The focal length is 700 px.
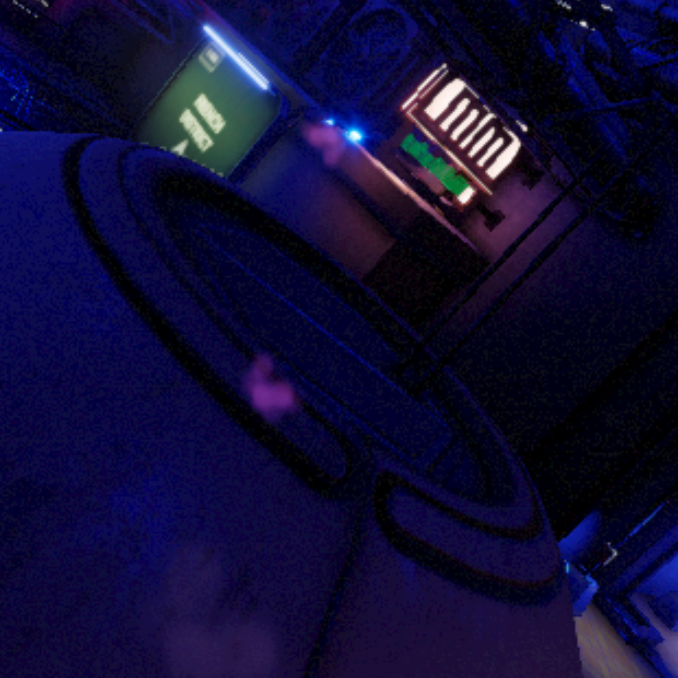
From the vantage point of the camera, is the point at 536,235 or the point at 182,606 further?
the point at 536,235

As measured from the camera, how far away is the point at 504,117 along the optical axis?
15.4m

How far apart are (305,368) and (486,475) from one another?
69.0 inches

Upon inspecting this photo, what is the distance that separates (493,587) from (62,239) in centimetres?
258

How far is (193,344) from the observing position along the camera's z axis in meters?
3.03

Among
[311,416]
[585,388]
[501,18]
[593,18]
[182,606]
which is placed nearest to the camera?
[182,606]

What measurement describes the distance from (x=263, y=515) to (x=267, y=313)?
1741mm

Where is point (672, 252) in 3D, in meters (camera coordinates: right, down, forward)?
(7.52, -2.08, 16.18)

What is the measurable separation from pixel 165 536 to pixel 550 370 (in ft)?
51.2

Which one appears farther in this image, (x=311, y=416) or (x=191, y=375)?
(x=311, y=416)

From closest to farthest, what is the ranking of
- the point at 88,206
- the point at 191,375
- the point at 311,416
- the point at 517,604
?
1. the point at 191,375
2. the point at 311,416
3. the point at 88,206
4. the point at 517,604

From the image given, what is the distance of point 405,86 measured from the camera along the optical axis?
76.4 feet

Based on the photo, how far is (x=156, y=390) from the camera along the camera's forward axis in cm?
282

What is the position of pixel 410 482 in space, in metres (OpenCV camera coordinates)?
(0.32, 0.64, 3.42)

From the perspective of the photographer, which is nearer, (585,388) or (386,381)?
(386,381)

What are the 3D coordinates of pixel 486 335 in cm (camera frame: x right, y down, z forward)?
(376, -22, 1849)

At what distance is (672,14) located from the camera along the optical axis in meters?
15.6

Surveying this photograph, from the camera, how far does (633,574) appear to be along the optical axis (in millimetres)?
24330

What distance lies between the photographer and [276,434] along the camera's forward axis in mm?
2987

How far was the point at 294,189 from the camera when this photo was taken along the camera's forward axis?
20444 millimetres

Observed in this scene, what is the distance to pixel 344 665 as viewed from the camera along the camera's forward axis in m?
2.78

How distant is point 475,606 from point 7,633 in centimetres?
195

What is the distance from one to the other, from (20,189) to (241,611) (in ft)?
7.42
